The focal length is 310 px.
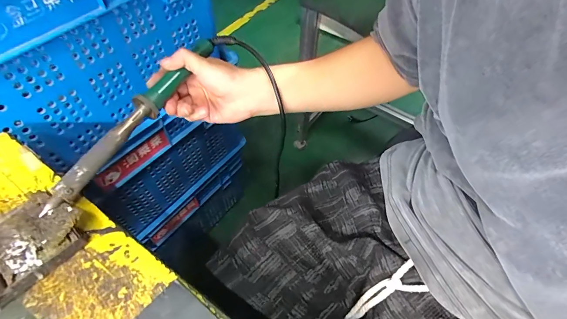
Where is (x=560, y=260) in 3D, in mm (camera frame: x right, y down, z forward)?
(202, 73, 226)

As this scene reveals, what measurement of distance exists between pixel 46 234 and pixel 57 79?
0.760 ft

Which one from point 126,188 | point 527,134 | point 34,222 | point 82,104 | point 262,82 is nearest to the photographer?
point 527,134

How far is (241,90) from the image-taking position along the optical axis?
0.387 metres

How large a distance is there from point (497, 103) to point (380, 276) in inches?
8.47

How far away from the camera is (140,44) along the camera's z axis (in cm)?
47.7

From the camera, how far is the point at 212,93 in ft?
1.270

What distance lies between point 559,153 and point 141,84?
53.4cm

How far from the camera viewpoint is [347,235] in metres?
0.389

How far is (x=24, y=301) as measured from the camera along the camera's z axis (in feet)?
0.871

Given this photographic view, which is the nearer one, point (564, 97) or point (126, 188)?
point (564, 97)

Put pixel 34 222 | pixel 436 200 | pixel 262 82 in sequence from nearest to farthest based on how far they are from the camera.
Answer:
pixel 34 222 → pixel 436 200 → pixel 262 82

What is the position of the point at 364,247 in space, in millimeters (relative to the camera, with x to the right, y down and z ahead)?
(97, 105, 370)

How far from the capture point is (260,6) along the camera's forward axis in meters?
1.849

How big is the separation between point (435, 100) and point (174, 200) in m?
0.656

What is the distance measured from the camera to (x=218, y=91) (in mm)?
384

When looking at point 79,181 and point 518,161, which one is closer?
point 518,161

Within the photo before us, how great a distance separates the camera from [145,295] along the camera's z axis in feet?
0.881

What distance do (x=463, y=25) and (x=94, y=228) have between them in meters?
0.370

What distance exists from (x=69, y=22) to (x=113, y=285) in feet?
1.034

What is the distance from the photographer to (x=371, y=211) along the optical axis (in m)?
0.387

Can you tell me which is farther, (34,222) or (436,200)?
(436,200)

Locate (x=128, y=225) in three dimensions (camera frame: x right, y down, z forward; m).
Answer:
(-0.347, 0.148, 0.696)
